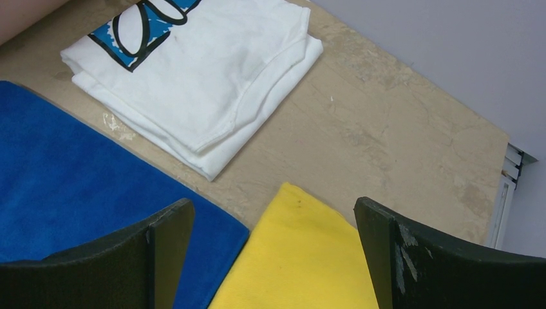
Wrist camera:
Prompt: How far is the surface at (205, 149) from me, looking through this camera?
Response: 31.8 cm.

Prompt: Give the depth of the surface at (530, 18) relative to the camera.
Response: 33.2 cm.

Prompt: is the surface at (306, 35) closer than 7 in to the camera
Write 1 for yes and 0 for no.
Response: 0

